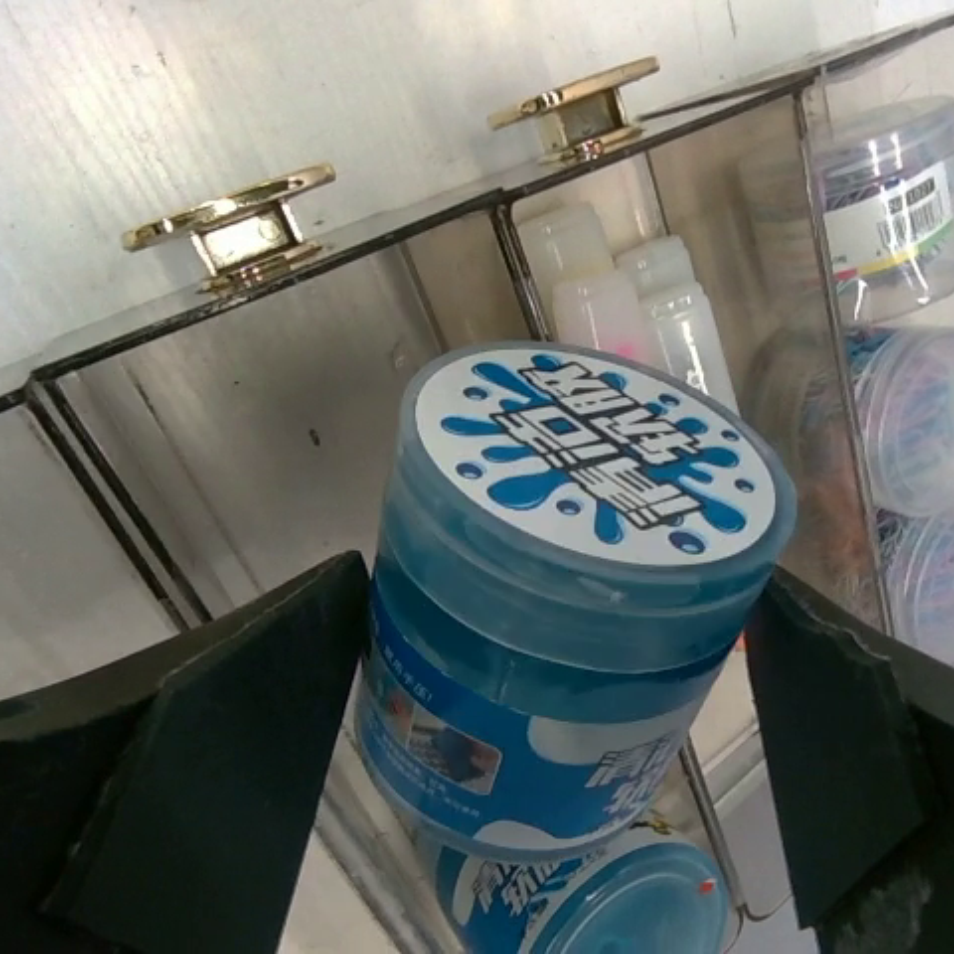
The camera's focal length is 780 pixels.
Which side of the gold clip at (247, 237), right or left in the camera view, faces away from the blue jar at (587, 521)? Left.
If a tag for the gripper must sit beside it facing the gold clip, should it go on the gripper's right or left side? Left.
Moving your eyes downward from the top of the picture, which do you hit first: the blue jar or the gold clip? The gold clip.
